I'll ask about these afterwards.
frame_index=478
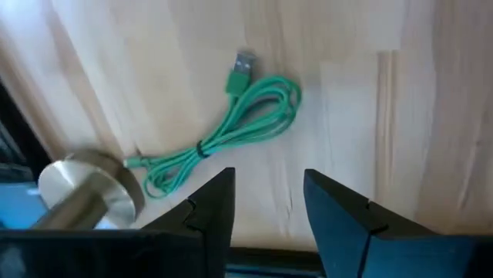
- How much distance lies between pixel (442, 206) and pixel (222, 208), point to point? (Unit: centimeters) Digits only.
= 18.0
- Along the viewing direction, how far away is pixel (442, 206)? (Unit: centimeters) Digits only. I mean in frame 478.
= 17.7
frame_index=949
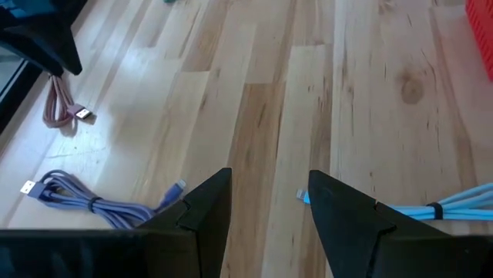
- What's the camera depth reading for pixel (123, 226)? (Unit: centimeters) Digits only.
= 21.3
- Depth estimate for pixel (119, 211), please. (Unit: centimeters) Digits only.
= 21.8
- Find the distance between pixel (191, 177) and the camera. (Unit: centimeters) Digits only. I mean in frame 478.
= 22.8
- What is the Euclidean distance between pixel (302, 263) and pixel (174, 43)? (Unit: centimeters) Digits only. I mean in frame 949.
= 29.2
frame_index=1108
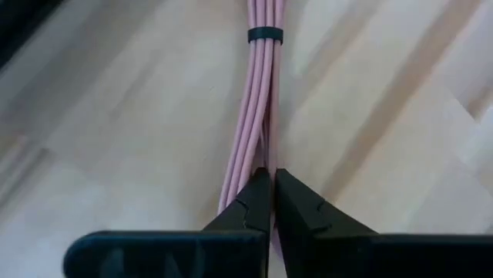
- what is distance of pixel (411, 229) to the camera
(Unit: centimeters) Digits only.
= 12.5
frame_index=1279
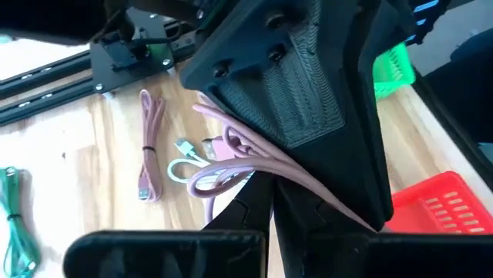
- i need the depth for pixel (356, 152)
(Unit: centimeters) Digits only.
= 7.7
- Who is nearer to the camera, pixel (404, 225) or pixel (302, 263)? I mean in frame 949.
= pixel (404, 225)
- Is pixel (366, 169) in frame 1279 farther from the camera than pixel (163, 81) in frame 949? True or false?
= False
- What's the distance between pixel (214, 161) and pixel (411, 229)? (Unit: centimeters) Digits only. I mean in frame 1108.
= 10.5
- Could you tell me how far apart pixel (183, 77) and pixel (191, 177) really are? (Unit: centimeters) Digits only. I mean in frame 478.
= 9.2
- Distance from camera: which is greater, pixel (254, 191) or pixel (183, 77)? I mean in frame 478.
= pixel (254, 191)
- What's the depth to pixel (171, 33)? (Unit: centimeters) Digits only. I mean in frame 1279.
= 40.1
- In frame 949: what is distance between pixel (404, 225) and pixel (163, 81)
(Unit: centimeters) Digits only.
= 28.7
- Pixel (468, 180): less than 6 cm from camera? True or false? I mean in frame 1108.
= False
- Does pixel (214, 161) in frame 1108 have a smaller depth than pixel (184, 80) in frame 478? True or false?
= True
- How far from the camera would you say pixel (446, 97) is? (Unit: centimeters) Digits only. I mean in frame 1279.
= 33.0
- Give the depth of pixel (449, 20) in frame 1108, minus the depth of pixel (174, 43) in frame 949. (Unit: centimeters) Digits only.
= -20.2
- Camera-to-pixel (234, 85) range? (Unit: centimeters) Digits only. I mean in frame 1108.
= 10.3
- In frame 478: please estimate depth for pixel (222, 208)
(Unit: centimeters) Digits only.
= 7.6
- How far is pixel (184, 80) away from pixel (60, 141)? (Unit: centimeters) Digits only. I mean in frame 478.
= 16.6
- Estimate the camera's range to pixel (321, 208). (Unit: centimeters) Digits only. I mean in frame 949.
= 9.0
